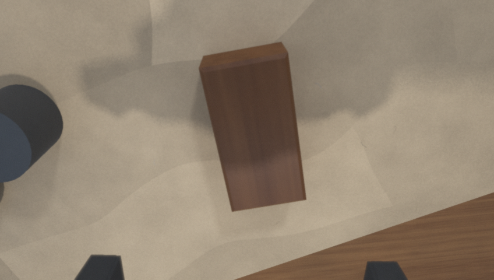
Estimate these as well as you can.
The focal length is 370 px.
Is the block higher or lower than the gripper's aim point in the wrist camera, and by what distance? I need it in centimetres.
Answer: up: 1.3 cm
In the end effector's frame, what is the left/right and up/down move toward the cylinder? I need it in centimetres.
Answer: left: 8.2 cm, up: 1.4 cm
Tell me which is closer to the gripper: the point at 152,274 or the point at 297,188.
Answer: the point at 297,188
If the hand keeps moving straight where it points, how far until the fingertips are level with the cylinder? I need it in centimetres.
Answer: 5.7 cm
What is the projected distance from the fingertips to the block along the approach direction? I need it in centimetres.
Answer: 6.2 cm
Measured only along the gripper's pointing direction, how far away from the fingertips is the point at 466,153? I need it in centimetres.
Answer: 9.0 cm
